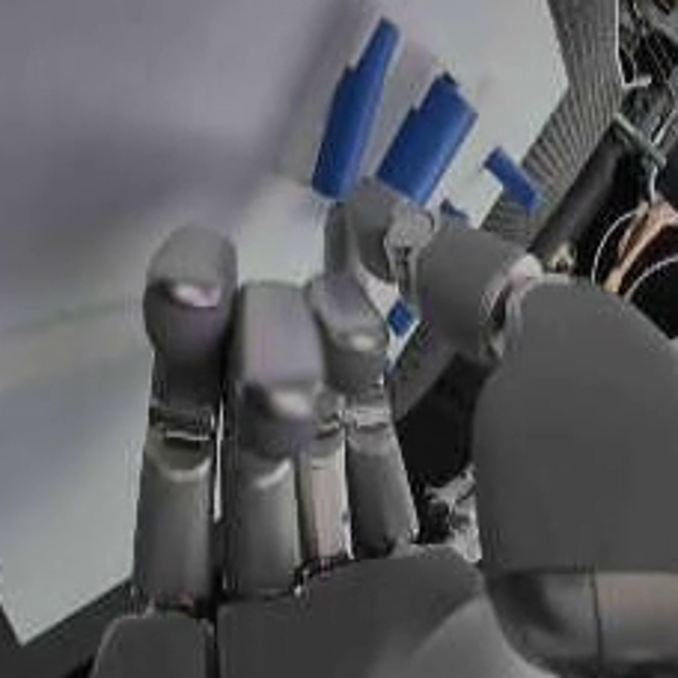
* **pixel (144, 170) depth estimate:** 11 cm.
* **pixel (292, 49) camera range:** 11 cm.
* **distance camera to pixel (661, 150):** 87 cm.
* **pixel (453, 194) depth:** 25 cm.
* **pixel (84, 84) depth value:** 8 cm.
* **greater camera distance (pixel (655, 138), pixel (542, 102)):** Pixel (655, 138).
